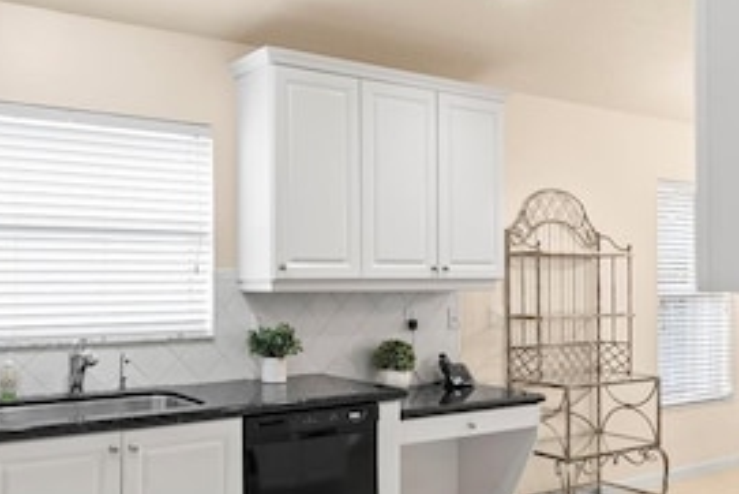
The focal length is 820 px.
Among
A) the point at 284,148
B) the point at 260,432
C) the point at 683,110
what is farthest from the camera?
the point at 683,110

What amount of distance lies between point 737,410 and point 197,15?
4.96 metres

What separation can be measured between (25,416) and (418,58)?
2705 mm

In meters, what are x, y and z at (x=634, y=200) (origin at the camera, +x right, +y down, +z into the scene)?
(1.76, -0.30, 5.70)

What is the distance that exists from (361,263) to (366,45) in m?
1.14

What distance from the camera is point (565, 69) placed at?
15.7 ft

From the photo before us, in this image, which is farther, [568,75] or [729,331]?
[729,331]

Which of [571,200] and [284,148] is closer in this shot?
[284,148]

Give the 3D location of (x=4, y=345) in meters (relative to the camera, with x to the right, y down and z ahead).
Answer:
(-1.49, 0.40, 3.20)

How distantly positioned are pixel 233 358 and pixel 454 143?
5.12 feet

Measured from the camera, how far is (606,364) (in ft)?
17.7

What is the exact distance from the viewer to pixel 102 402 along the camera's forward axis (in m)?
3.39

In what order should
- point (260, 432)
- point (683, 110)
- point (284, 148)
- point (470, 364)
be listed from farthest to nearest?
point (683, 110)
point (470, 364)
point (284, 148)
point (260, 432)

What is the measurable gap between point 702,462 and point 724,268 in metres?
5.82

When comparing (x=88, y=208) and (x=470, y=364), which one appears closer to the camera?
(x=88, y=208)

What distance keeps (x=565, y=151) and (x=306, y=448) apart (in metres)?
2.90

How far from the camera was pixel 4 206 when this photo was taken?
3278mm

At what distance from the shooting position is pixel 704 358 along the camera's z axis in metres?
6.12

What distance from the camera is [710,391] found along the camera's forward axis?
613 centimetres

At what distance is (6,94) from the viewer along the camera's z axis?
3.28 metres

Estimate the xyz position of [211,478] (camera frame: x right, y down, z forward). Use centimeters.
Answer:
(-59, 87, 297)

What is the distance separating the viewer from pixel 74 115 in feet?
11.3

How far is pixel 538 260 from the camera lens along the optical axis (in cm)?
501
